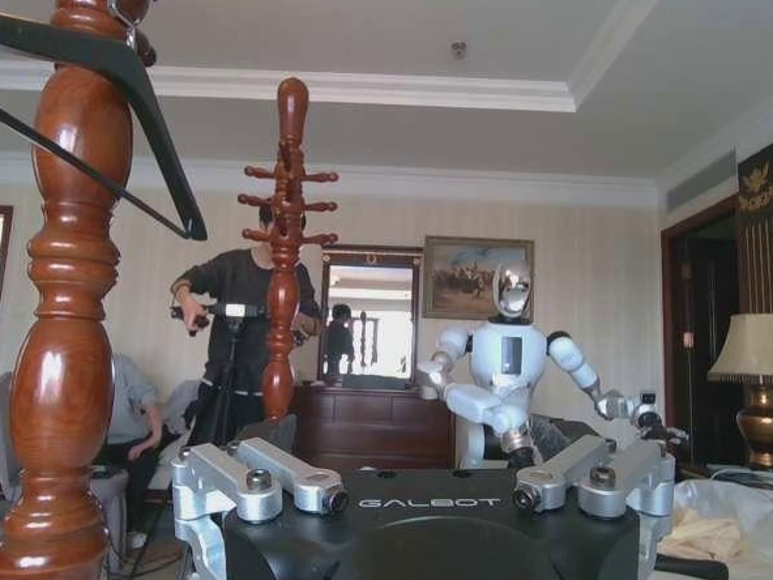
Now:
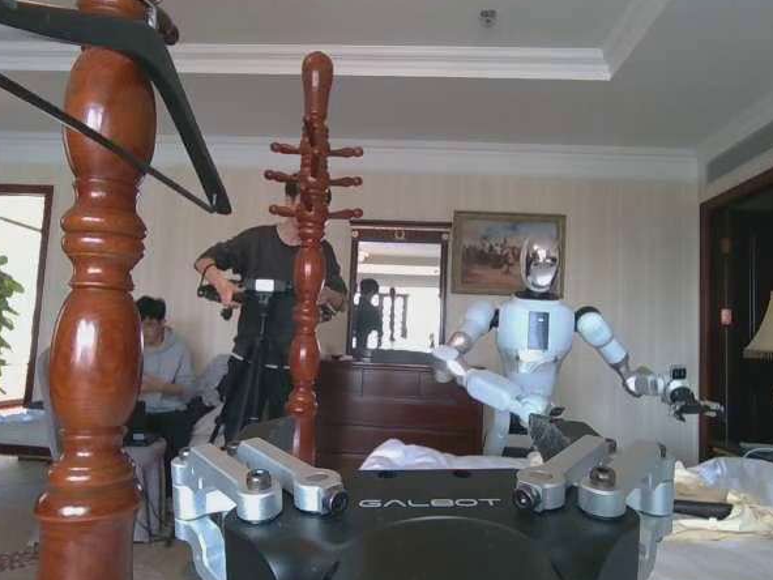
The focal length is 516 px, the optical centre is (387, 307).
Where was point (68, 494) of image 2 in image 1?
[27, 543]
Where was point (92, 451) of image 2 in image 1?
[55, 494]
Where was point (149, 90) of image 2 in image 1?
[126, 112]
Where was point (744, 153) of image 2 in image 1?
[701, 184]
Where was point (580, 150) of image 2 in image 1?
[547, 179]
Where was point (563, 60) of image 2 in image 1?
[530, 92]
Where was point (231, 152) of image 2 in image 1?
[204, 175]
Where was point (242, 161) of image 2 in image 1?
[215, 185]
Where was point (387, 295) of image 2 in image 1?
[358, 319]
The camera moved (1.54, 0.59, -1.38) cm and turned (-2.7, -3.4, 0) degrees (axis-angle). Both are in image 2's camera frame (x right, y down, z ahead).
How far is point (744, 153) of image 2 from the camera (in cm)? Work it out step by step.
In image 1: (701, 184)
Lens distortion: small
Corrected for the turn = (701, 184) rotated by (2.7, 3.4, 0) degrees = (749, 153)
Disparity in x = 749 - 744 = 5 px, too small to triangulate
Depth by eye: about 321.0 cm
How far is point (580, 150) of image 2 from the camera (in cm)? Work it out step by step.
In image 1: (547, 179)
Lens distortion: small
Corrected for the turn = (547, 179) rotated by (2.7, 3.4, 0) degrees = (584, 150)
Disparity in x = 584 - 580 = 4 px, too small to triangulate
Depth by eye: about 379.8 cm
